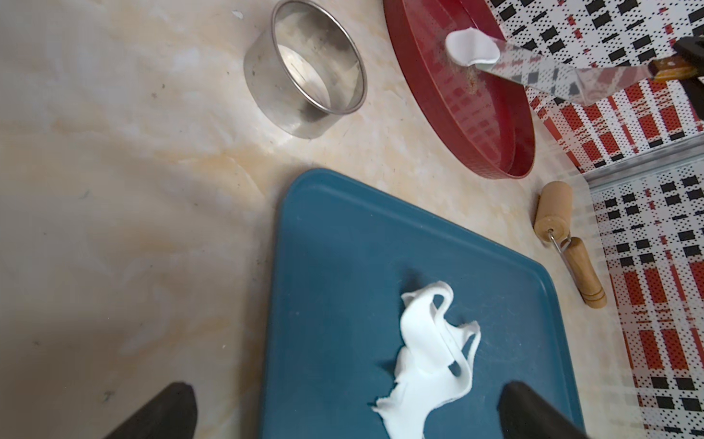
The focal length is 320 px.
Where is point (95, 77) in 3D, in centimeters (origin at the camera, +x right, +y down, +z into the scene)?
(-11.0, -5.7, 13.4)

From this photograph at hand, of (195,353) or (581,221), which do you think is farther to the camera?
(581,221)

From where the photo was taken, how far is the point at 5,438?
0.304 feet

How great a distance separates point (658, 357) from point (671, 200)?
30.7cm

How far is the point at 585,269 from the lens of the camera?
47.5cm

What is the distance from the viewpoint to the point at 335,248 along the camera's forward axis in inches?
7.66

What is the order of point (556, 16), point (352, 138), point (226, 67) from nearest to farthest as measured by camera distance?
point (226, 67), point (352, 138), point (556, 16)

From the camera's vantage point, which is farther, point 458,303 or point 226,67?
point 458,303

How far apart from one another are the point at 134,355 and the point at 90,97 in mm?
101

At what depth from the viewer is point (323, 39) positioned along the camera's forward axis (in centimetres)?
21.1

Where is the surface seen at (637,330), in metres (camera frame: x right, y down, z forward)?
(0.568, 0.208, 0.658)

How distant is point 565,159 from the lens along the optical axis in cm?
68.2

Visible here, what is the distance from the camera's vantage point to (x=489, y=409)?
10.04 inches

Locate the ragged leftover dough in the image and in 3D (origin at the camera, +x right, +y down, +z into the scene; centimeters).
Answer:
(426, 368), at (4.7, 9.0, 20.9)

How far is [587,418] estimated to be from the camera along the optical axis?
0.395m

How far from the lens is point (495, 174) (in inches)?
14.21

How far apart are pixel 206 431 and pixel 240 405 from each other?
1.6cm

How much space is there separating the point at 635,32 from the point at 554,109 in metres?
0.165

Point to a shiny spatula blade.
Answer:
(545, 77)
